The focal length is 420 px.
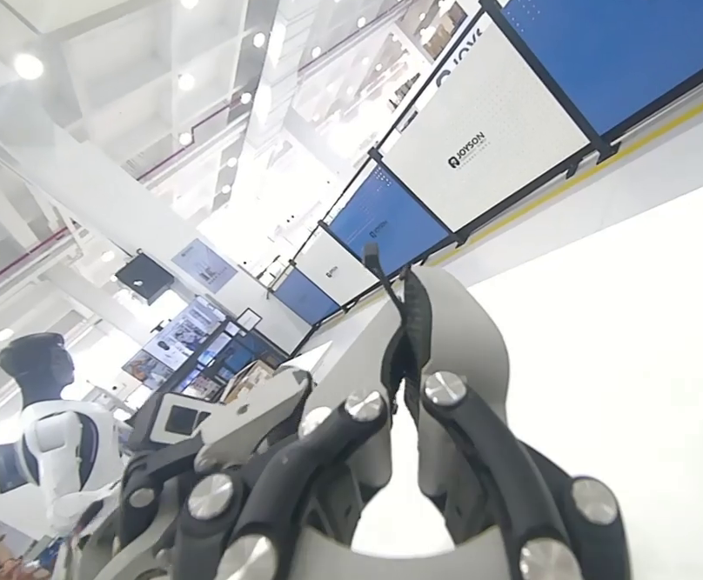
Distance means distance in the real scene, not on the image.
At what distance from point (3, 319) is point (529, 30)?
277.88 inches

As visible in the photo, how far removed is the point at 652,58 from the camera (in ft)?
5.851

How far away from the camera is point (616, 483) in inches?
9.43

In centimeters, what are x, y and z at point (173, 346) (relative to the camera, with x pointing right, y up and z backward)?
(-202.6, -69.7, -501.9)

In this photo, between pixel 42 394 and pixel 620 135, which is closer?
pixel 42 394

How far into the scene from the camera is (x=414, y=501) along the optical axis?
0.412 meters

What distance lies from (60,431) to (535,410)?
164.8 cm

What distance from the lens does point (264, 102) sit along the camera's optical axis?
6705 mm

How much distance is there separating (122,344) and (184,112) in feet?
11.339

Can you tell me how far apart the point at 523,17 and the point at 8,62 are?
4.331m

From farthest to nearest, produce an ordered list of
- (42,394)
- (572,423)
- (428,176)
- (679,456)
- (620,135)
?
(428,176) > (620,135) > (42,394) > (572,423) > (679,456)

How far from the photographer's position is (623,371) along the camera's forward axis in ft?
0.969

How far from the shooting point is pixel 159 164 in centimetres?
643.3

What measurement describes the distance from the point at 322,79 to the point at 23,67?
4089mm

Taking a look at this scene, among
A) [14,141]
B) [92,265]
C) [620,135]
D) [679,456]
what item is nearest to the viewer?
[679,456]

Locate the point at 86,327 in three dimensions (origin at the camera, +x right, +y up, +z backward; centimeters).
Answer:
(-368.3, -56.7, -623.1)

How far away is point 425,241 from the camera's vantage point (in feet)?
11.516

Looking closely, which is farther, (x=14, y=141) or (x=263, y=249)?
(x=263, y=249)

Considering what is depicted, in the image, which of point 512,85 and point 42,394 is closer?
point 42,394

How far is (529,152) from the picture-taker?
244.5 centimetres

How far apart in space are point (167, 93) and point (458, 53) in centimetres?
479.1

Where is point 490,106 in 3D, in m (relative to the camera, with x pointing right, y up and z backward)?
(0.907, 1.150, -2.412)

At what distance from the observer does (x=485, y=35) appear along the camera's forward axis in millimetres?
2177
